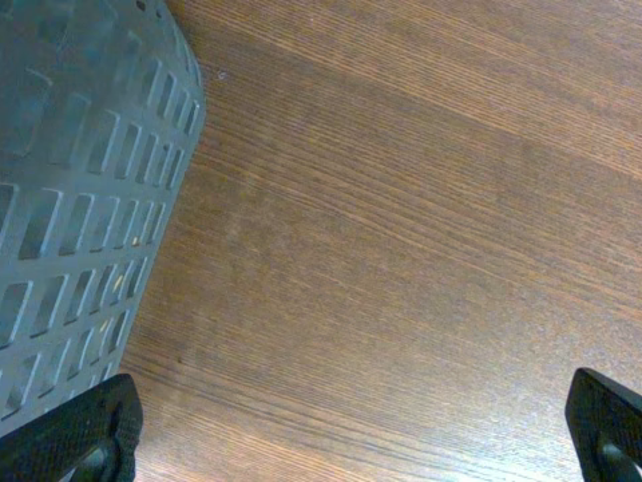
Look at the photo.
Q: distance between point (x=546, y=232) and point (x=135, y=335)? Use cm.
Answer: 32.1 centimetres
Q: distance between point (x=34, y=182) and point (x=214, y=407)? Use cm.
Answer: 23.3 centimetres
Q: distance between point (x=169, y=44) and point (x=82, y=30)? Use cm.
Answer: 7.5 centimetres
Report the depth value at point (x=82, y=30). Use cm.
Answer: 15.6 centimetres
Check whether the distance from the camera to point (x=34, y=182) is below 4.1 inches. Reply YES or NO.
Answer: NO
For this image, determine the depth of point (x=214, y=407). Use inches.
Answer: 13.3 inches
